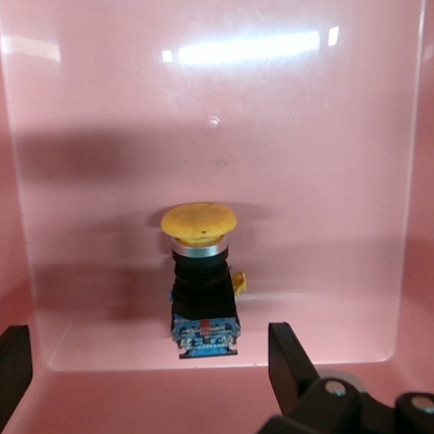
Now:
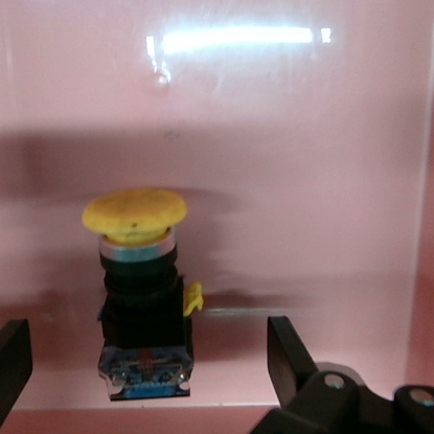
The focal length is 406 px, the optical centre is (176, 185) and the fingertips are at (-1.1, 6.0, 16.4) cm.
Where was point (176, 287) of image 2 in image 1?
[227, 275]
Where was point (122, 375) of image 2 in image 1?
[188, 340]
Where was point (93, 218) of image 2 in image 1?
[172, 226]
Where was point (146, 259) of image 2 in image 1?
[207, 256]
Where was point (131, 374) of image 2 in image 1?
[195, 339]
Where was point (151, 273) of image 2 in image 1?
[210, 265]
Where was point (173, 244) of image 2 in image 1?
[226, 245]
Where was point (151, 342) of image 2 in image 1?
[210, 315]
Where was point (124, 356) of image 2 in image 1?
[191, 325]
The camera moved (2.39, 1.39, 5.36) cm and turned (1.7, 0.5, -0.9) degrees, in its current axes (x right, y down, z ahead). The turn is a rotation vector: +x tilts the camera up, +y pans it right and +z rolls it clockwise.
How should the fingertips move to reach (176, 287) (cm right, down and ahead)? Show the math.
In image 1: (227, 275)
Lens distortion: small
Without the rotation = (227, 275) rotated by (-1.7, -0.5, 0.9) degrees = (222, 288)
Disparity in x = 222 - 176 = 46 px
Pixels from centre = 222 - 176 = 46 px
Depth = (focal length * move right - pixels from centre * move ahead) / disparity = (406 * 2.39 - 46 * 5.36) / 46 = (970.34 - 246.56) / 46 = 723.78 / 46 = 15.7 cm
Right of the camera = (x - centre x) * depth / focal length = (176 - 176) * 15.7 / 406 = 0.0 cm
Down from the camera = (y - centre y) * depth / focal length = (287 - 185) * 15.7 / 406 = 3.9 cm
Offset = (right, down, depth) - fingertips = (0.0, 3.9, 15.7) - (-1.1, 6.0, 16.4) = (1.1, -2.1, -0.7) cm
If I closed now, would that point be between the fingertips? no
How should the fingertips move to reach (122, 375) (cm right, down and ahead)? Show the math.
In image 1: (188, 340)
Lens distortion: small
Without the rotation = (188, 340) rotated by (-1.7, -0.5, 0.9) degrees = (182, 354)
Disparity in x = 182 - 122 = 60 px
Pixels from centre = 182 - 176 = 6 px
Depth = (focal length * move right - pixels from centre * move ahead) / disparity = (406 * 2.39 - 6 * 5.36) / 60 = (970.34 - 32.16) / 60 = 938.18 / 60 = 15.6 cm
Right of the camera = (x - centre x) * depth / focal length = (122 - 176) * 15.6 / 406 = -2.1 cm
Down from the camera = (y - centre y) * depth / focal length = (375 - 185) * 15.6 / 406 = 7.3 cm
Offset = (right, down, depth) - fingertips = (-2.1, 7.3, 15.6) - (-1.1, 6.0, 16.4) = (-1.0, 1.3, -0.8) cm
If I closed now, would that point be between the fingertips? maybe
